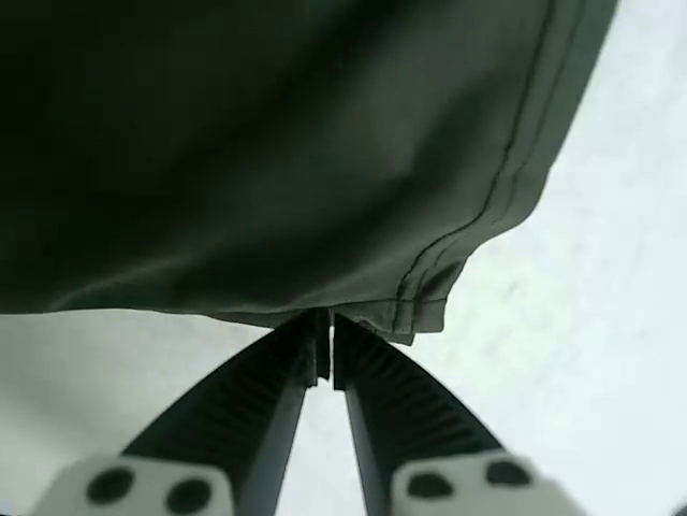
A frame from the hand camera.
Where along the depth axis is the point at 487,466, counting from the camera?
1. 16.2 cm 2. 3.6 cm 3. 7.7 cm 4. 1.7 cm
3
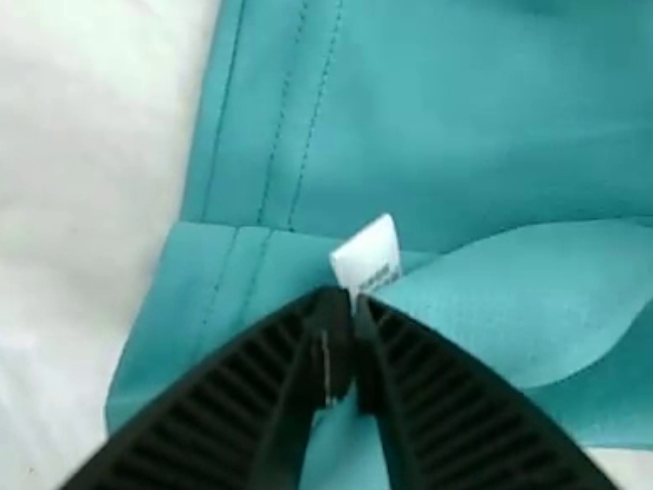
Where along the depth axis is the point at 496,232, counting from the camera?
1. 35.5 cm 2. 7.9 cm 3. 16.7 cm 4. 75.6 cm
3
